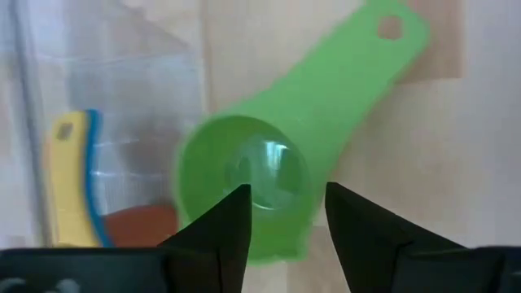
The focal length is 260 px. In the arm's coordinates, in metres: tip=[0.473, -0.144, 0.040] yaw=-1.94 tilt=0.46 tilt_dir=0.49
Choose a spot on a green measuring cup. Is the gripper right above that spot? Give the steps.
Green measuring cup: pixel (269, 145)
Spot straight below the gripper: (297, 186)
Offset right in the picture ≈ -0.014 m
Offset up in the picture ≈ 0.019 m
Picture right, in the arm's axes = (cos(yaw), sin(yaw)) = (cos(-1.94), sin(-1.94)) = (-0.361, -0.933)
Picture up, in the arm's axes = (-sin(yaw), cos(yaw)) = (0.933, -0.361)
Move = offset right × picture right + offset up × picture up = -0.014 × (-0.361, -0.933) + 0.019 × (0.933, -0.361) = (0.023, 0.006) m
Target = tip + move = (0.473, -0.144) + (0.023, 0.006) = (0.496, -0.138) m
Distance to move = √(0.023² + 0.006²) = 0.024 m
Lined up (within 0.02 m)? 0.024 ≥ 0.02, so no
